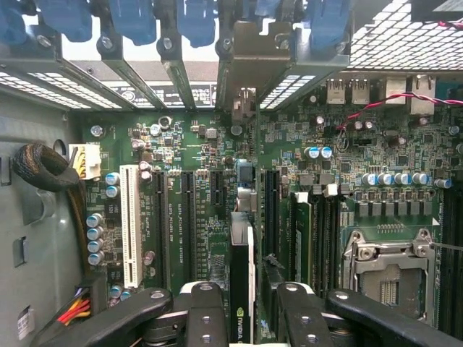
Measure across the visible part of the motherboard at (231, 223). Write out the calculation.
Physical size: about 27.2 cm
Opposite edges: (88, 234), (443, 207)
Size in pixels = sqrt((443 - 88)^2 + (234 - 207)^2) = 356 px
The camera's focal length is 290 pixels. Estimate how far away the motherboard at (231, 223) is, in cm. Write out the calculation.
Depth = focal length * physical size / size in pixels = 290 * 27.2 / 356 = 22.2 cm
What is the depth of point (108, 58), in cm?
9.8
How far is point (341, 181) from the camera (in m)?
0.217
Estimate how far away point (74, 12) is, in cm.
8.4
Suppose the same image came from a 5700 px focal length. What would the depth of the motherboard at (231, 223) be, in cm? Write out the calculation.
Depth = focal length * physical size / size in pixels = 5700 * 27.2 / 356 = 435.5 cm
